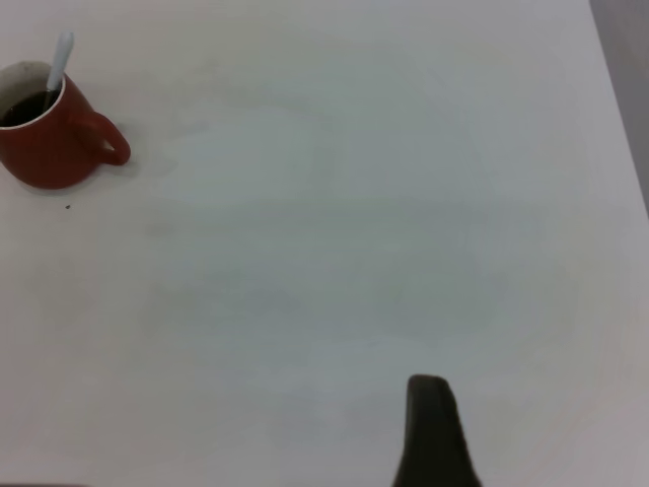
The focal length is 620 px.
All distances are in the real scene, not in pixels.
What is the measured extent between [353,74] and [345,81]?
13mm

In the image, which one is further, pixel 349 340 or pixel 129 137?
pixel 129 137

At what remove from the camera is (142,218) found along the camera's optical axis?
56.0 cm

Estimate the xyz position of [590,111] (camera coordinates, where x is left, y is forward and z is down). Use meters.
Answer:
(-0.265, 0.609, -0.135)

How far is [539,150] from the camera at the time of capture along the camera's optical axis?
1.922 feet

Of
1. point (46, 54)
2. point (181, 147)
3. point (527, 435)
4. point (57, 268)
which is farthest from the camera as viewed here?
point (46, 54)

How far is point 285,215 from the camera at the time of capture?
1.831ft

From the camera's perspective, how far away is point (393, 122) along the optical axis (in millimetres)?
608

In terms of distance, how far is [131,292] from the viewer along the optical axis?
1.719 feet

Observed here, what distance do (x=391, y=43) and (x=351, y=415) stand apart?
40.0cm

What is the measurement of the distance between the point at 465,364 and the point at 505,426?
5.3 centimetres

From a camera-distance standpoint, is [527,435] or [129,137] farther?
[129,137]

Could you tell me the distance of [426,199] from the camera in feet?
1.845

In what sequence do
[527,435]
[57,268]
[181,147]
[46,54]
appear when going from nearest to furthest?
1. [527,435]
2. [57,268]
3. [181,147]
4. [46,54]

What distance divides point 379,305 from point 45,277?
287 millimetres

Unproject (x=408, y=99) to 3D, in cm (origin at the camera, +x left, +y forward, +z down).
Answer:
(-9.0, 62.2, -15.0)

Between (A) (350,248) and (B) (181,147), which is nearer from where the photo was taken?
(A) (350,248)

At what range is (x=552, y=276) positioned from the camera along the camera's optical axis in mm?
521

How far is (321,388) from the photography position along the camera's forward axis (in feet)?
1.569

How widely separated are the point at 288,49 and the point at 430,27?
0.510ft

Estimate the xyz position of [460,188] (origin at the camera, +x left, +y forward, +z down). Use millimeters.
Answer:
(-130, 567, -56)

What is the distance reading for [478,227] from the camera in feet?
1.791

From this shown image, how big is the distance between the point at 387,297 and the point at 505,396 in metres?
0.118
